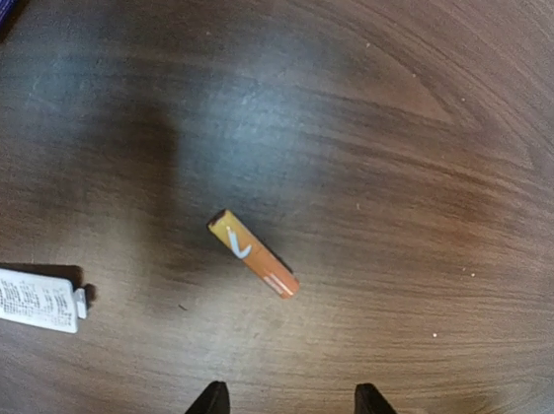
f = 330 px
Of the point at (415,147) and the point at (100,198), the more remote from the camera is the point at (415,147).
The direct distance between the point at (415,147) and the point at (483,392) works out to 8 inches.
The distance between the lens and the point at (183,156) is 5 inches.
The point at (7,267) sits 4 inches from the camera.
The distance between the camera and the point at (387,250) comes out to 6 inches.
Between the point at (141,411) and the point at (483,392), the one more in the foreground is the point at (141,411).
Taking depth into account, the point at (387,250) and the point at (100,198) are 5 inches apart.
